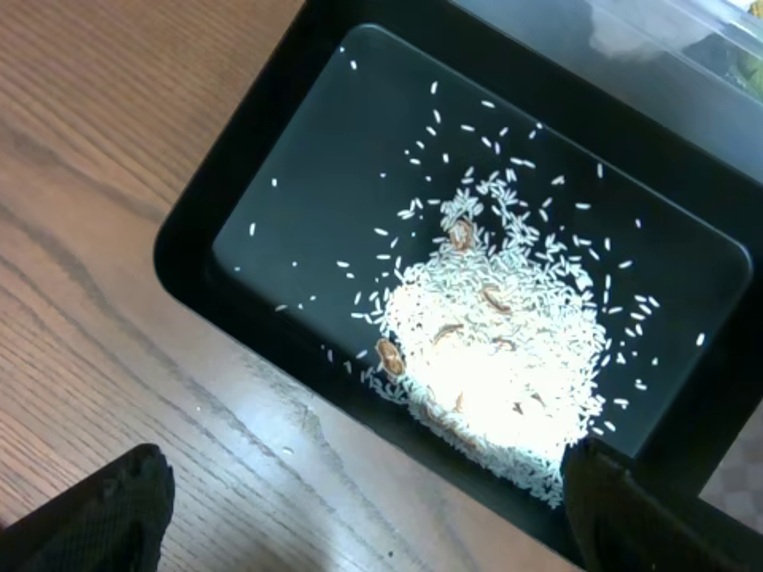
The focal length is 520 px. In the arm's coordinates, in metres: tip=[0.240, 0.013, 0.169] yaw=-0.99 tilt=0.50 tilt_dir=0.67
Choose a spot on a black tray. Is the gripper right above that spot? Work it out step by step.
Black tray: pixel (741, 267)
Where the gripper would land: (374, 365)
Error right in the picture ≈ 0.188 m
Error up in the picture ≈ 0.053 m
Picture right, in the arm's axes = (cos(yaw), sin(yaw)) = (cos(-0.99), sin(-0.99)) = (0.549, -0.836)
Picture up, in the arm's axes = (-sin(yaw), cos(yaw)) = (0.836, 0.549)
Move = error right × picture right + error up × picture up = 0.188 × (0.549, -0.836) + 0.053 × (0.836, 0.549) = (0.148, -0.128) m
Target = tip + move = (0.240, 0.013) + (0.148, -0.128) = (0.388, -0.115) m
Length of the move = √(0.148² + (-0.128)²) = 0.196 m
Lined up (within 0.02 m)? 0.196 ≥ 0.02, so no
